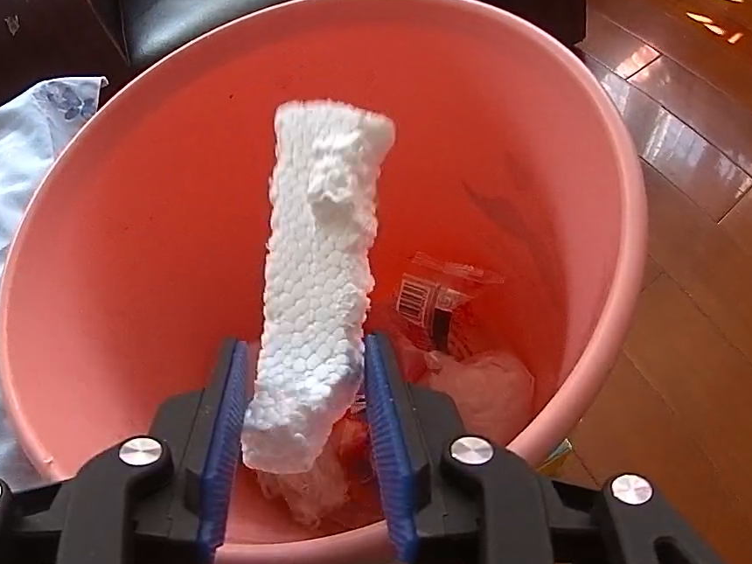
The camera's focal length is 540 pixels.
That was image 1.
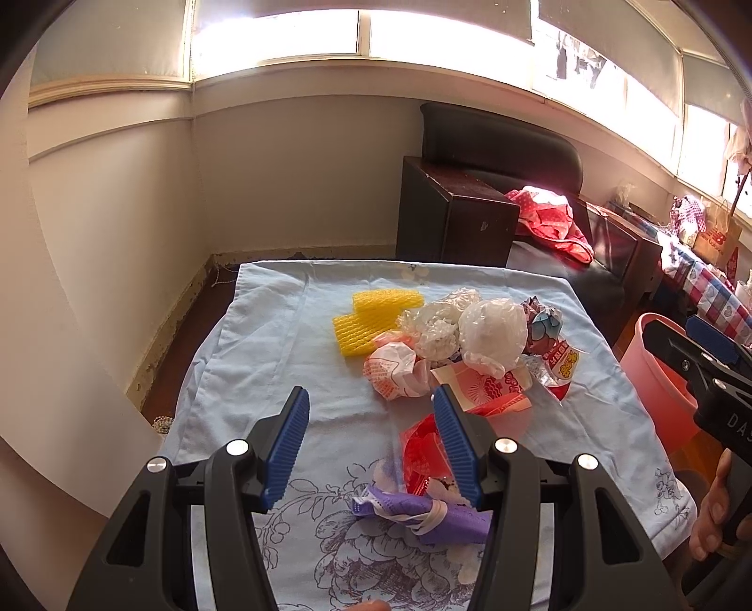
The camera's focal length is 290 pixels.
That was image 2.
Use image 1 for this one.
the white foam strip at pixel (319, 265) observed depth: 12.9 cm.
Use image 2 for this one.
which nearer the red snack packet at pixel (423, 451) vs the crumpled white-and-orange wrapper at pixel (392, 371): The red snack packet.
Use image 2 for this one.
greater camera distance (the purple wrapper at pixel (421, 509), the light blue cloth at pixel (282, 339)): The light blue cloth.
